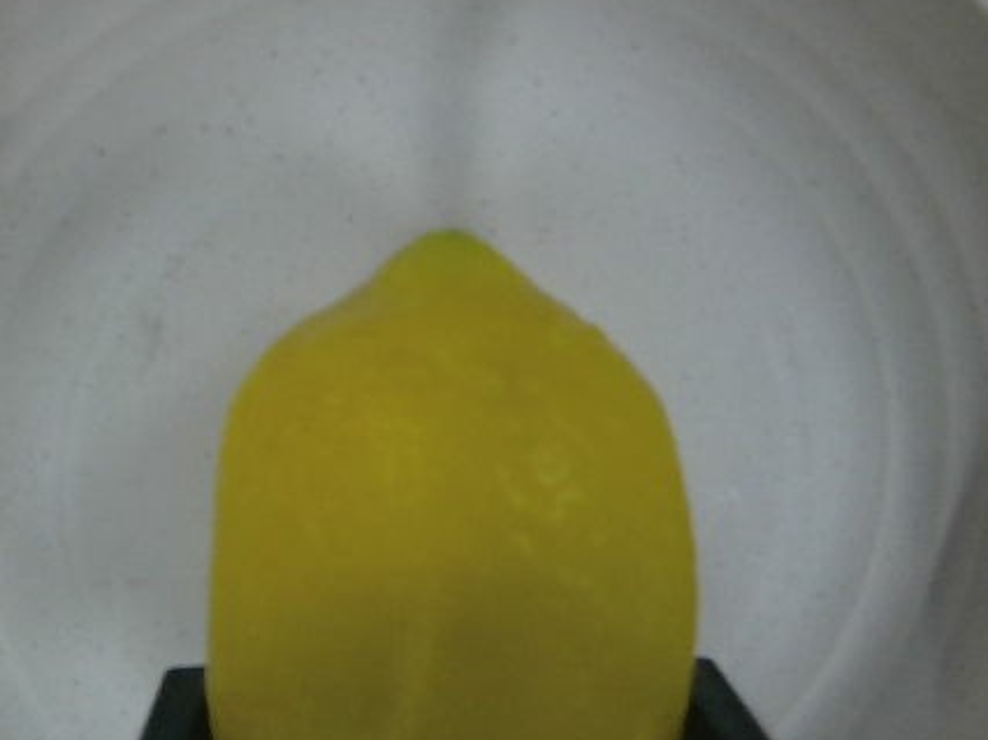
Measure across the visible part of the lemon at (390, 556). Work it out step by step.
Real size: about 5.7 cm
Edges: (214, 556), (692, 556)
Apparent size = 692 - 214 = 478 px
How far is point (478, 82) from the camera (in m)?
0.154
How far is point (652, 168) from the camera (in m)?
0.159
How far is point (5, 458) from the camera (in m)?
0.162
